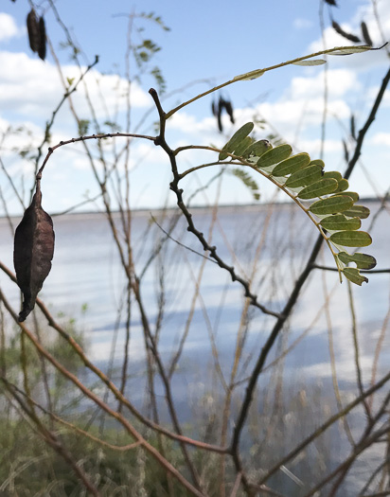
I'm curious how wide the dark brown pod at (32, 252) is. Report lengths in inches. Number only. 0.7
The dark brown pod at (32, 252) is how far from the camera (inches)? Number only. 16.8
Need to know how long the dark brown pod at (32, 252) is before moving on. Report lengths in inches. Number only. 2.5
